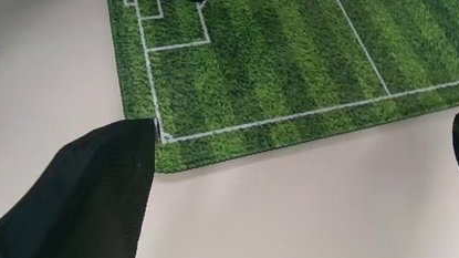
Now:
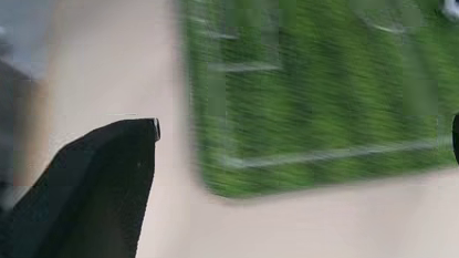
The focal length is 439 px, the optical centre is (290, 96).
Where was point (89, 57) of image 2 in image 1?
[13, 51]
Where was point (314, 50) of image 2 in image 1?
[249, 21]
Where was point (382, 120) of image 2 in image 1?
[322, 82]
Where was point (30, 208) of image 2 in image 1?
on the gripper
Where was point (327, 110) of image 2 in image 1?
[265, 78]
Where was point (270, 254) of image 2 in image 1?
[209, 225]
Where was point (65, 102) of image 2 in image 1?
out of view
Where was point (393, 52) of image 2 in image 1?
[331, 16]
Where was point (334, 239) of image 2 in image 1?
[276, 204]
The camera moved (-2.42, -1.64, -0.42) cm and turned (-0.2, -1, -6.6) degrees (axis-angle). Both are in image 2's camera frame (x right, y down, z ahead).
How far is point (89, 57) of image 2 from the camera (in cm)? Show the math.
Same point in image 1: (13, 51)
Lens distortion: small
Without the rotation = (13, 51) rotated by (0.2, 1, 6.6) degrees = (30, 19)
Parallax in x = 30 - 89 = -59 px
Pixels from centre = 30 - 290 = -260 px
Depth = (focal length * move right - pixels from centre * move ahead) / parallax = (439 * (-2.42) - (-260) * (-0.42)) / (-59) = (-1062.38 - 109.2) / (-59) = -1171.58 / (-59) = 19.9 cm
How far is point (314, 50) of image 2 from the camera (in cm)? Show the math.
Same point in image 1: (249, 21)
Lens distortion: small
Without the rotation = (249, 21) rotated by (0.2, 1, 6.6) degrees = (266, 16)
Parallax in x = 266 - 314 = -48 px
Pixels from centre = 266 - 290 = -24 px
Depth = (focal length * move right - pixels from centre * move ahead) / parallax = (439 * (-2.42) - (-24) * (-0.42)) / (-48) = (-1062.38 - 10.08) / (-48) = -1072.46 / (-48) = 22.3 cm
